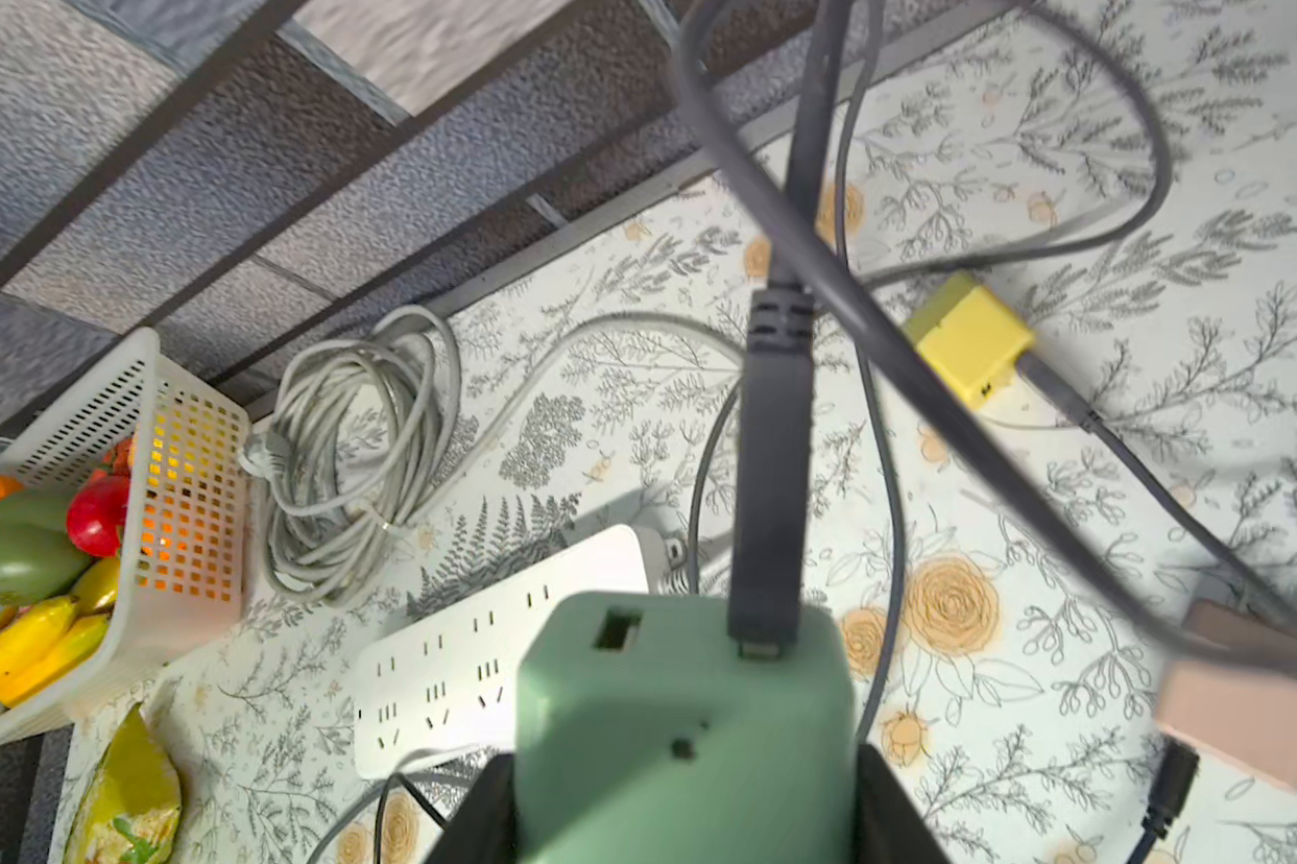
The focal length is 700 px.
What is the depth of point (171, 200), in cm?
48.1
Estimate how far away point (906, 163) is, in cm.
37.6
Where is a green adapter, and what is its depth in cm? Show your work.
Position in the image: (687, 752)
Endpoints: (514, 802), (854, 802)
Apparent size = 854 − 514 = 340 px
Real size ≈ 3.9 cm
Distance = focal length × real size ÷ apparent size = 700 × 3.9 ÷ 340 = 8.0 cm
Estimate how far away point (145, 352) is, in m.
0.577
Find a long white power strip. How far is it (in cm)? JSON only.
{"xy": [436, 674], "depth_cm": 41.1}
